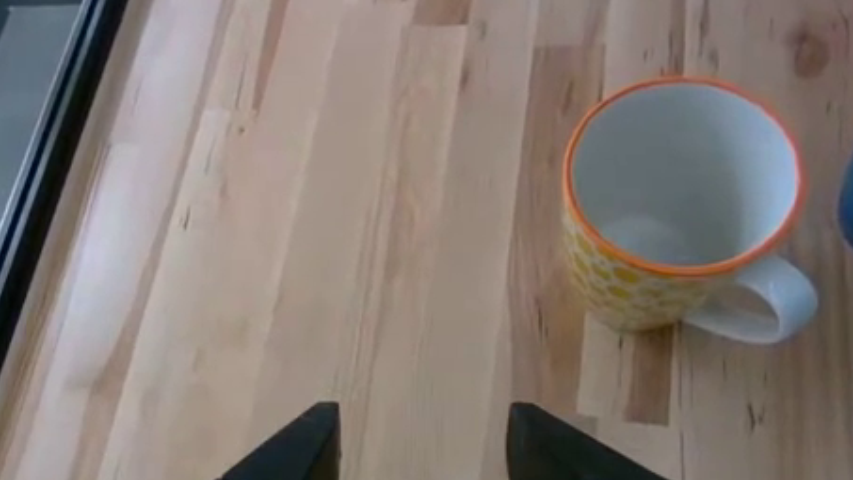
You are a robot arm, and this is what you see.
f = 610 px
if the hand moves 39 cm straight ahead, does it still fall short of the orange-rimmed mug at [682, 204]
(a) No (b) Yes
a
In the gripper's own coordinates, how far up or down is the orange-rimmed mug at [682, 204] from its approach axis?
Up 1.0 cm.
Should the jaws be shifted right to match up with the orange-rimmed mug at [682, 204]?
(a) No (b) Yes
b
